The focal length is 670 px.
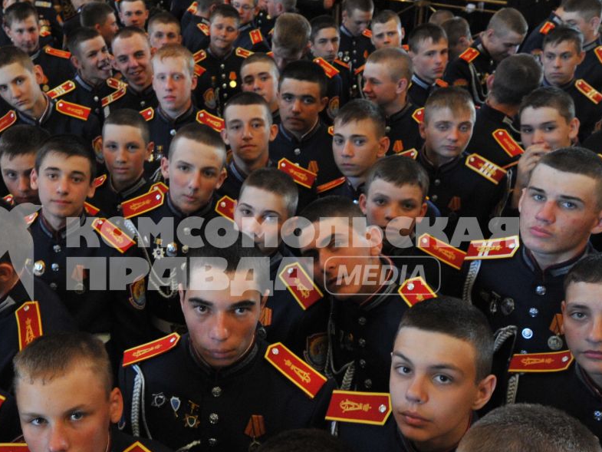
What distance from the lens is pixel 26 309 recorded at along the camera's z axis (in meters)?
3.07

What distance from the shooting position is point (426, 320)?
2454 millimetres

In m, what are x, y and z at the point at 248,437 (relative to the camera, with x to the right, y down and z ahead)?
(-0.23, 0.89, 2.77)

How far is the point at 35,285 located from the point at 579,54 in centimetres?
495

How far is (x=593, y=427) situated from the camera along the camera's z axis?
261cm

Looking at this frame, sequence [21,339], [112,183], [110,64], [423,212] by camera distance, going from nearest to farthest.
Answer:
[21,339] → [423,212] → [112,183] → [110,64]

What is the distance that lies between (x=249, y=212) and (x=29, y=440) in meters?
1.73

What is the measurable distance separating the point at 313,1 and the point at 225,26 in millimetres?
6437

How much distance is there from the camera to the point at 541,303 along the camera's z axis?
11.2ft

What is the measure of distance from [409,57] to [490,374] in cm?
422

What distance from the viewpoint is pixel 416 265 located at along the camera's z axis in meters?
3.77

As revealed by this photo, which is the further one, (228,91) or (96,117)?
(228,91)

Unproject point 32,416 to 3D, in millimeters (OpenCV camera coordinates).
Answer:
(-912, 643, 2145)

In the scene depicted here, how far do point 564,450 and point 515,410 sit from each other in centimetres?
17

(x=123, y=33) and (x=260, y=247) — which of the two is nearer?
(x=260, y=247)

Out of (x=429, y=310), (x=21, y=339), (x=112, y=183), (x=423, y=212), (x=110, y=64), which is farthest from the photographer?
(x=110, y=64)

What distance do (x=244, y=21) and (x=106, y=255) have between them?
5.55 metres

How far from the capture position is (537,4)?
12035mm

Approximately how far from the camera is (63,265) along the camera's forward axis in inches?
148

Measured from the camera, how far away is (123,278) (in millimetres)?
3774

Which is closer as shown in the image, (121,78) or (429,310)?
(429,310)

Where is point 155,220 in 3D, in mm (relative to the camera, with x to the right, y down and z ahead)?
(-934, -32, 4143)

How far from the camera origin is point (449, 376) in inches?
93.5
